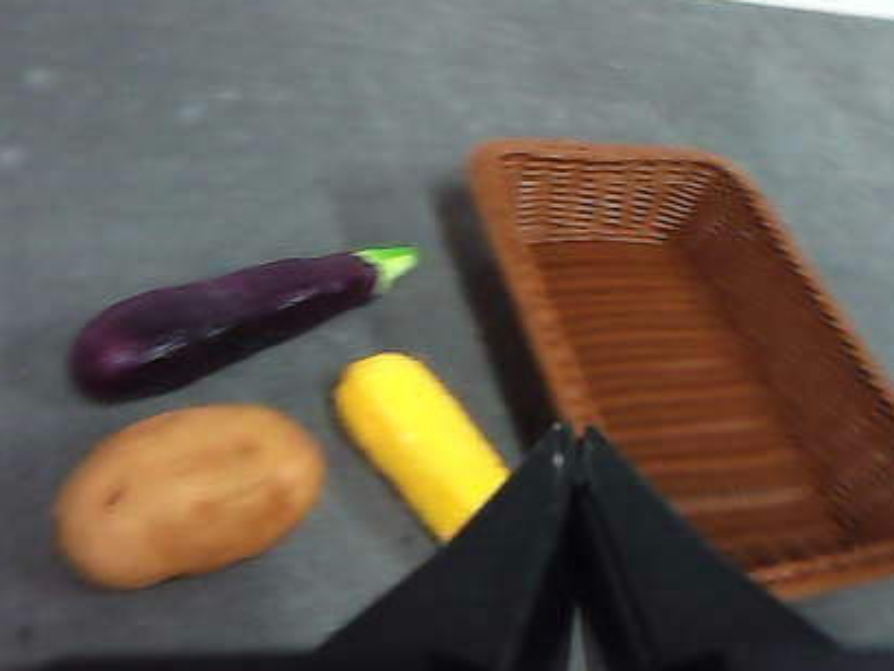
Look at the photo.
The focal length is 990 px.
If the potato at (195, 488) tows the yellow vegetable at (414, 431) behind it, which way is the pair heading in the image, left or right? Return JSON. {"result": "left"}
Assuming x increases rightward, does the purple eggplant at (171, 335) have a smaller x-coordinate than the image's centre pixel? Return JSON. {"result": "yes"}
